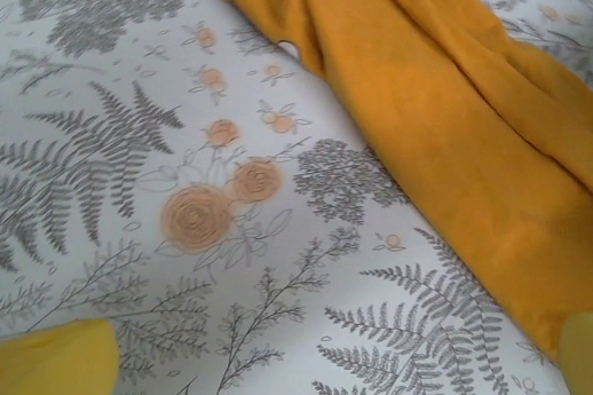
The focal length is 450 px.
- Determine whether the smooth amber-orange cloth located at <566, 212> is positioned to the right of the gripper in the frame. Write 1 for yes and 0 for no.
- 1
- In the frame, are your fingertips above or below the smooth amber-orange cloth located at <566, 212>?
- Below.
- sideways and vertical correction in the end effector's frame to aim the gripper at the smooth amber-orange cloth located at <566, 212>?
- 13.8 cm right, 6.3 cm down.
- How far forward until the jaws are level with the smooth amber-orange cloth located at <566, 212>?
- Approximately 15.7 cm.
